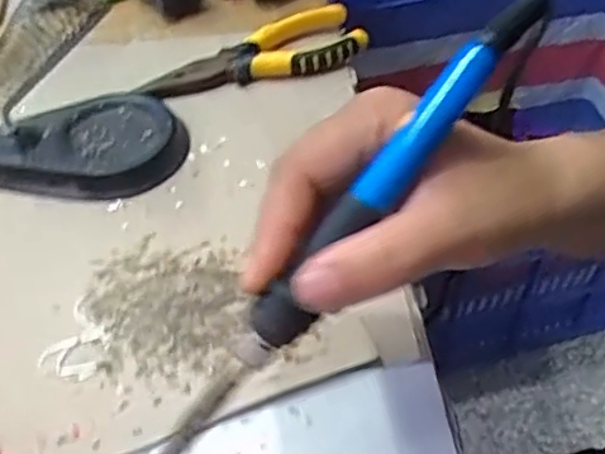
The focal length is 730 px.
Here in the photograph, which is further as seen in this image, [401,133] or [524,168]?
[524,168]

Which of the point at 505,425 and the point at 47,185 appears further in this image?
the point at 505,425

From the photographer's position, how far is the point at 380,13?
43.50 inches

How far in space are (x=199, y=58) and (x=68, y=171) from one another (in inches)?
5.11

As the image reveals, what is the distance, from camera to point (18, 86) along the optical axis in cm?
40.0

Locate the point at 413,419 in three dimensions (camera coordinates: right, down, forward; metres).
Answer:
(0.049, 0.084, 0.321)

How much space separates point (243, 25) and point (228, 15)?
0.015 m

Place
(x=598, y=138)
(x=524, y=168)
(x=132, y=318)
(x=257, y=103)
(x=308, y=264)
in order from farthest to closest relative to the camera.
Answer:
(x=257, y=103)
(x=132, y=318)
(x=598, y=138)
(x=524, y=168)
(x=308, y=264)

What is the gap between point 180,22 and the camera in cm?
52.8

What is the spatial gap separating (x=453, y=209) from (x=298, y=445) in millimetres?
137

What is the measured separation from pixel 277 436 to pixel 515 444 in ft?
2.797

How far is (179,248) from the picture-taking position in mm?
388

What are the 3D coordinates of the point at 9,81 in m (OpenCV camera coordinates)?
(-0.158, -0.079, 0.400)

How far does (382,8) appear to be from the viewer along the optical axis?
1.101 meters

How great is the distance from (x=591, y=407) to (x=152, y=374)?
0.932 m

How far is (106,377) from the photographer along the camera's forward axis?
0.342 meters

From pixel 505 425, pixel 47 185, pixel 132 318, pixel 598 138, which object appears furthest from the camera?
pixel 505 425

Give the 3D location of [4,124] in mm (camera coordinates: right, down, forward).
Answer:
(-172, -60, 429)

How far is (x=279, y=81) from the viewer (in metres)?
0.479

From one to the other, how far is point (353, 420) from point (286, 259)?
120 millimetres

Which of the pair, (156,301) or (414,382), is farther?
(156,301)

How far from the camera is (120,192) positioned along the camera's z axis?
0.418m

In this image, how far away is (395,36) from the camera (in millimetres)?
1161
